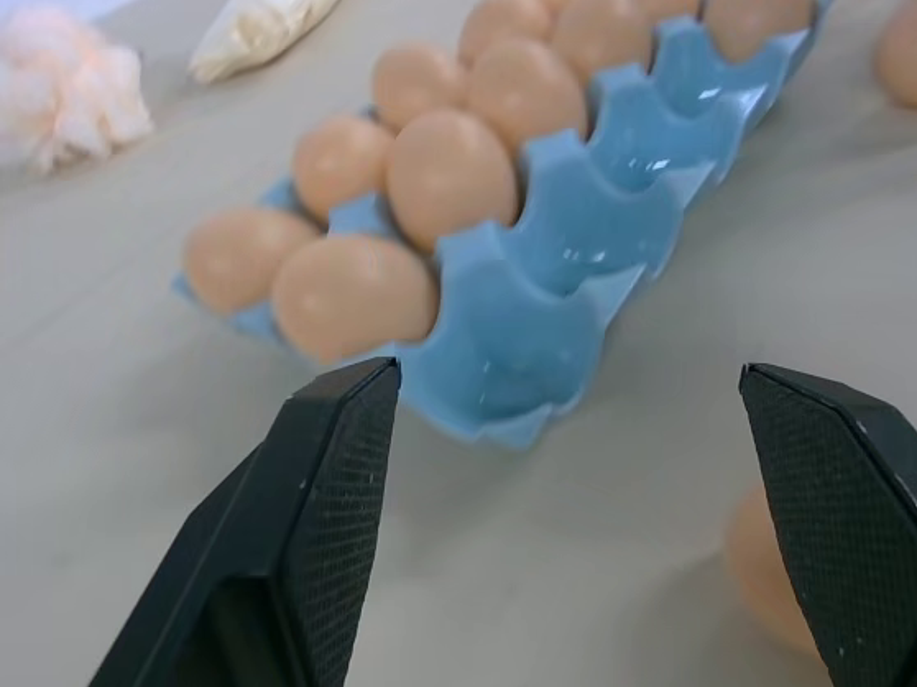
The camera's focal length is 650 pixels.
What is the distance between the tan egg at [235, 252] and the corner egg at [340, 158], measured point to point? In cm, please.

4.6 cm

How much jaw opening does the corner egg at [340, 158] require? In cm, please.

3.7 cm

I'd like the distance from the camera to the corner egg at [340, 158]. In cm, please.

21.6 cm

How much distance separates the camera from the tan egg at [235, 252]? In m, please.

0.200 m

